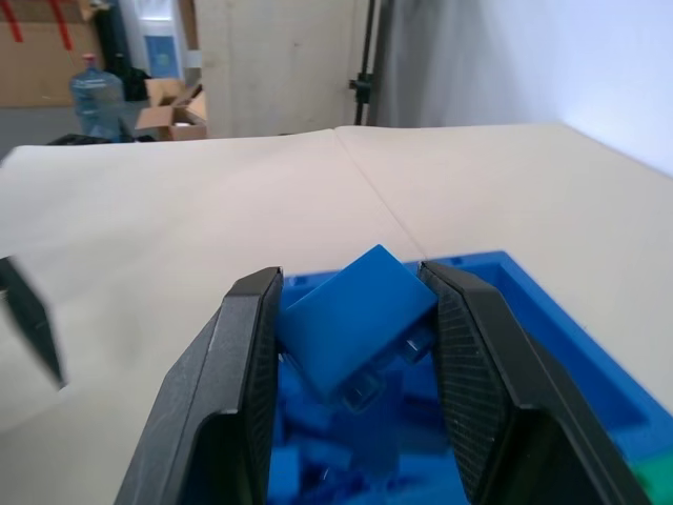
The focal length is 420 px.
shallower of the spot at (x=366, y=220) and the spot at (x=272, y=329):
The spot at (x=272, y=329)
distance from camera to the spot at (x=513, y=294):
24.5 cm
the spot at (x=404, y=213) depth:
46.1 cm
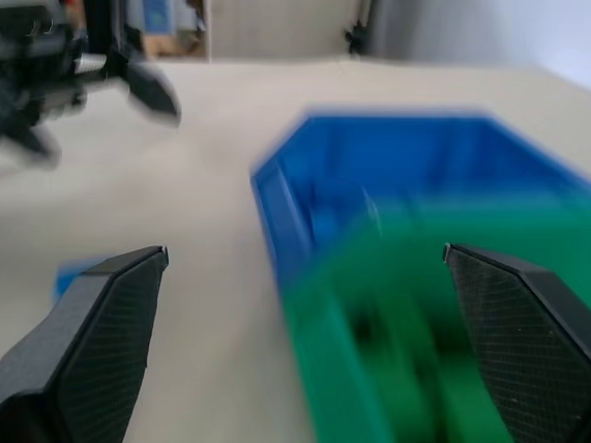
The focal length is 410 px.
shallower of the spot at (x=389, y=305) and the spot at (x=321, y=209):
The spot at (x=389, y=305)
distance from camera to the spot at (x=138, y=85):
29.4 cm
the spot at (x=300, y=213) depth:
22.7 cm
